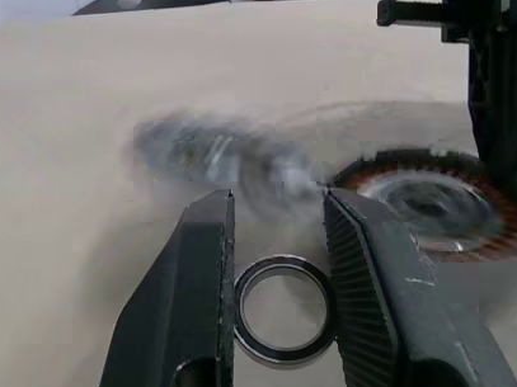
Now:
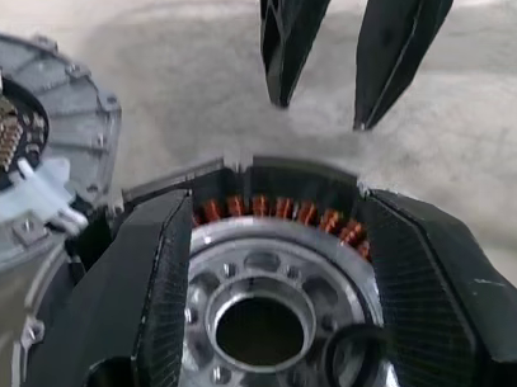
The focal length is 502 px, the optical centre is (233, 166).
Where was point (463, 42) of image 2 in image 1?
out of view
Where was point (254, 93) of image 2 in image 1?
hidden
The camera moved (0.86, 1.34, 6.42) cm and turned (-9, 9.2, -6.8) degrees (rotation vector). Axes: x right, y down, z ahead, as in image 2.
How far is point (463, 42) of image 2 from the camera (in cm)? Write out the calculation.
Same point in image 1: out of view, so can't triangulate
Estimated depth ≈ 23.8 cm
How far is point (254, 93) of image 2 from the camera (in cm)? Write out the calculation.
Same point in image 1: hidden, so can't triangulate
Estimated depth ≈ 20.3 cm
